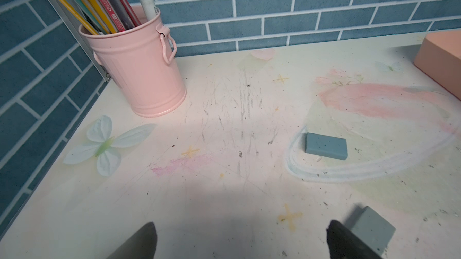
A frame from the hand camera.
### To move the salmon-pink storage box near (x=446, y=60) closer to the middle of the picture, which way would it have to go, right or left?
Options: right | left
left

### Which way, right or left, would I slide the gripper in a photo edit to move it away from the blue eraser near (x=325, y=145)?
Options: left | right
left

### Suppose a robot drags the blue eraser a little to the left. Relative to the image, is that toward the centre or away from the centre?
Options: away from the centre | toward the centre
toward the centre

